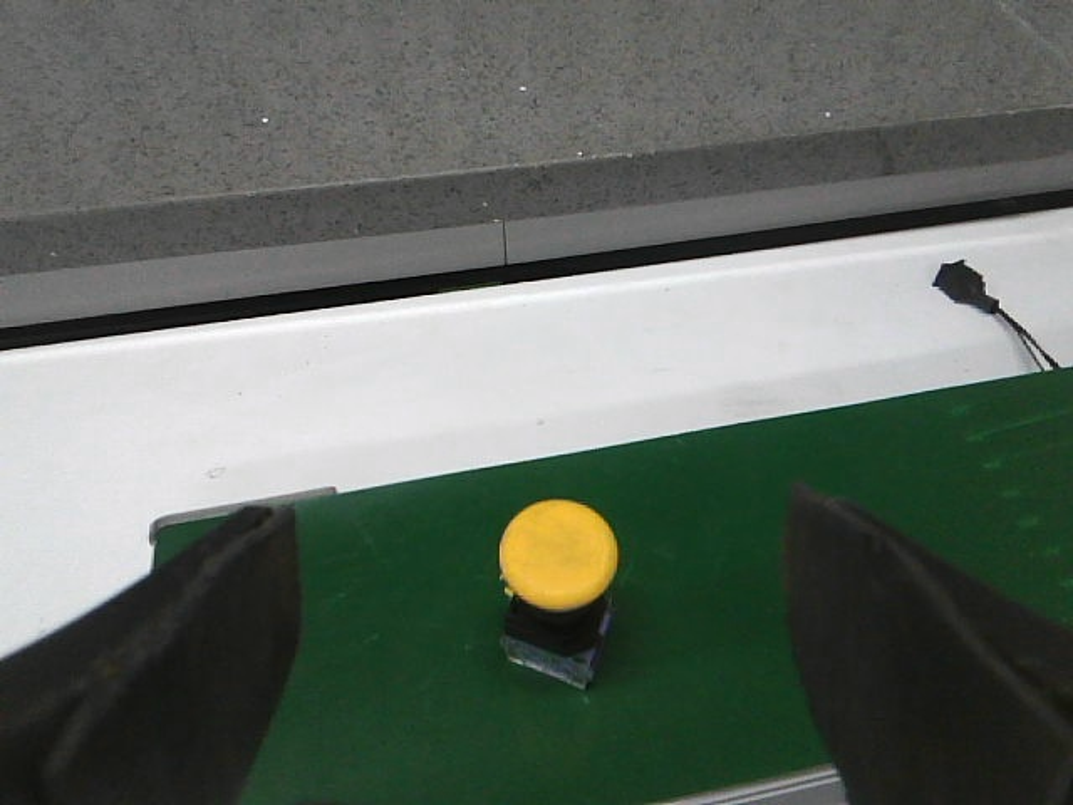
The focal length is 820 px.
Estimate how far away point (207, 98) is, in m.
0.514
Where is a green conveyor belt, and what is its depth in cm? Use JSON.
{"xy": [404, 708], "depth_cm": 30.2}
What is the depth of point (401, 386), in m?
0.487
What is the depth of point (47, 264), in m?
0.470
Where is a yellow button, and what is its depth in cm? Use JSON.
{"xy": [557, 545], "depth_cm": 26.5}
